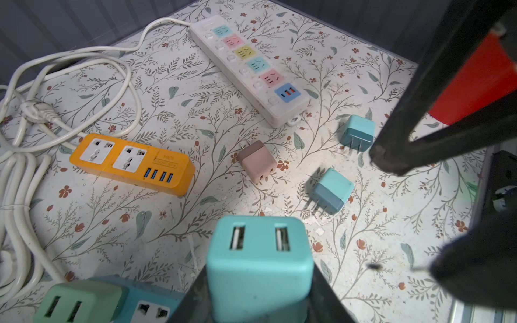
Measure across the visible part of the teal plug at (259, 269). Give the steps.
Physical size ≈ 3.9 cm
Opposite edges: (206, 269), (313, 269)
Size in the image = 313 - 206 = 107 px
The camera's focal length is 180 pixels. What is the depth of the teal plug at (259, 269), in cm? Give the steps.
Depth = focal length × physical size / size in the image = 180 × 3.9 / 107 = 6.6 cm
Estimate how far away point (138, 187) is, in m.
0.26
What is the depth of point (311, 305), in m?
0.07
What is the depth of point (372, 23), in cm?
46.5
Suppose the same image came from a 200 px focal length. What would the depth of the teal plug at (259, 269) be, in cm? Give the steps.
Depth = focal length × physical size / size in the image = 200 × 3.9 / 107 = 7.3 cm
